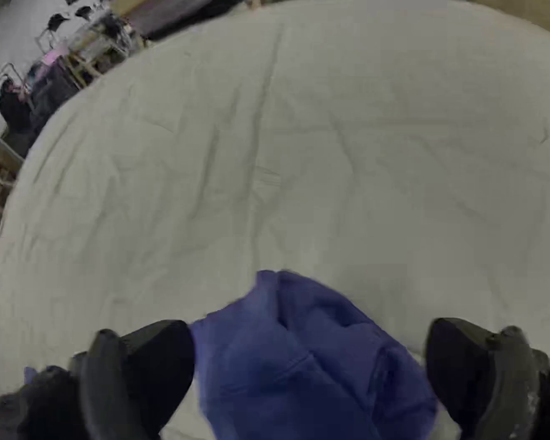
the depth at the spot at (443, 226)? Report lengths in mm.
113 mm
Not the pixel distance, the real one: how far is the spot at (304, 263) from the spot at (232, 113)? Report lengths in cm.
15.7 cm
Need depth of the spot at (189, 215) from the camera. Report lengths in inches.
6.6 in
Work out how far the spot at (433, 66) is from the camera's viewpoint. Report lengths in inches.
6.9 in
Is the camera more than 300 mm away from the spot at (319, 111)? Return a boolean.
false
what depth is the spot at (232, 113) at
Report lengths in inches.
8.1 in
